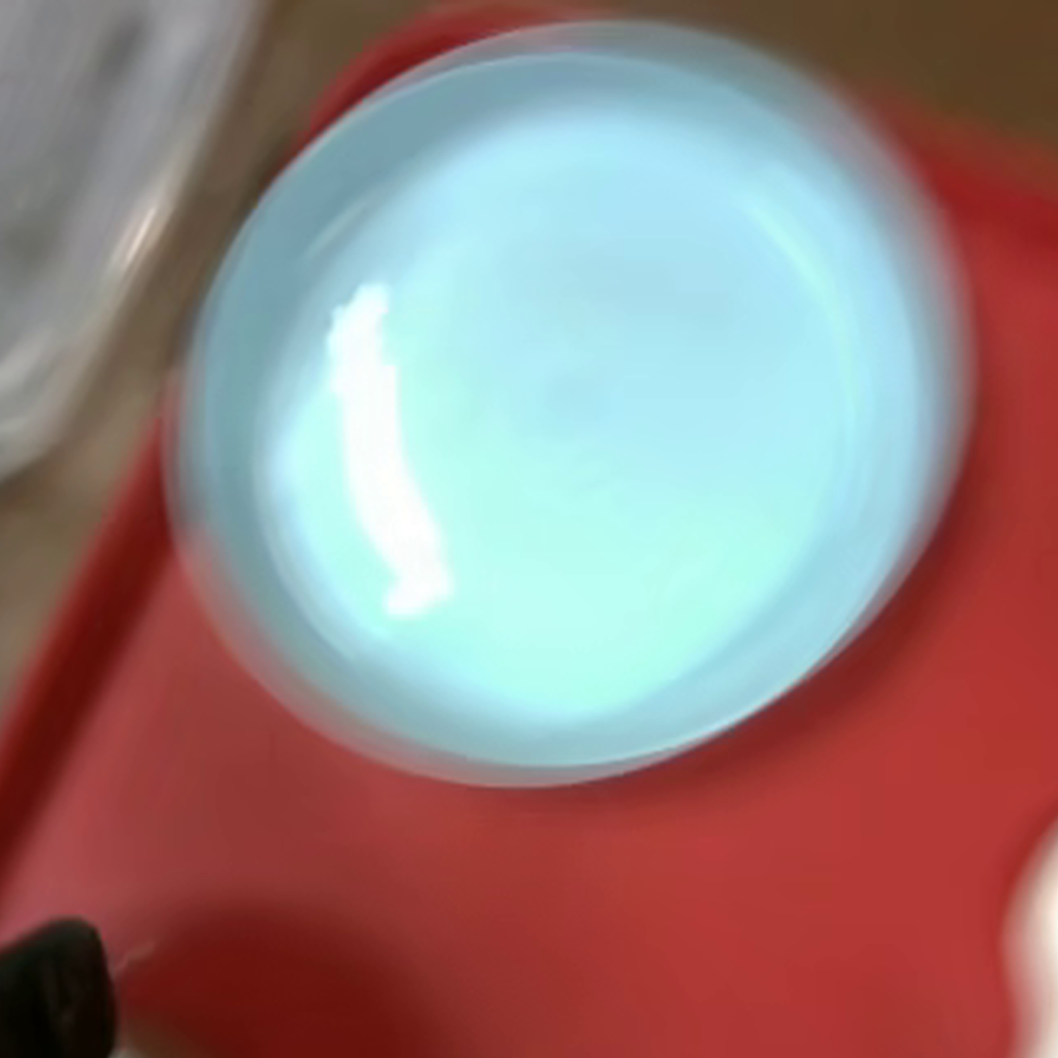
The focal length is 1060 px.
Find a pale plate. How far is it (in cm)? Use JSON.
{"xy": [560, 393], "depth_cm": 27.4}
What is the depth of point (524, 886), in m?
0.26
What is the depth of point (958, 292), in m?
0.27
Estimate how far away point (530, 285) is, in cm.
28.0
